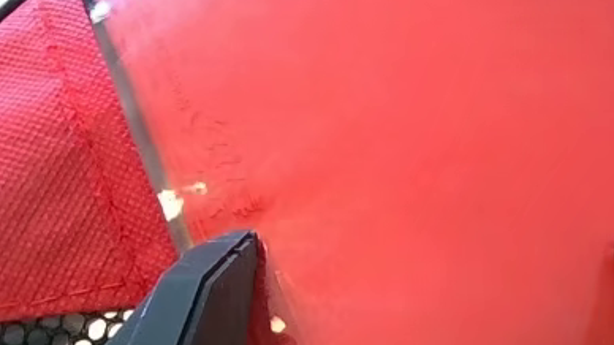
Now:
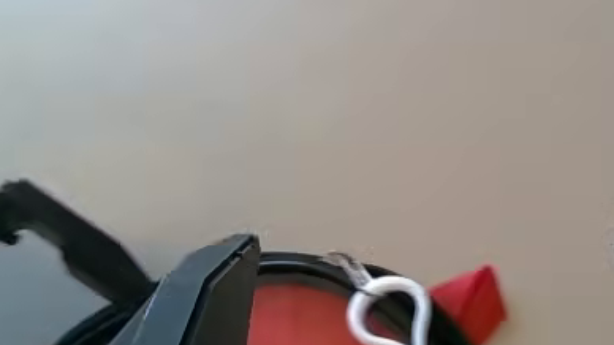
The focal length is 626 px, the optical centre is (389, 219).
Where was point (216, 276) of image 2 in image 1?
on the gripper
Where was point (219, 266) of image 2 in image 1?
on the gripper
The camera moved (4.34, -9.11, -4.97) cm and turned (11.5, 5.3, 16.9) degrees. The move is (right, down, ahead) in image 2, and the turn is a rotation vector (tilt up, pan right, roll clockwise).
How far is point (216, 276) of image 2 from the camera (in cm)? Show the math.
In image 1: it moves with the camera, so can't triangulate
Depth ≈ 10.2 cm
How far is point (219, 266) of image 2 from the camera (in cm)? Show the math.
In image 1: it moves with the camera, so can't triangulate
Depth ≈ 10.4 cm
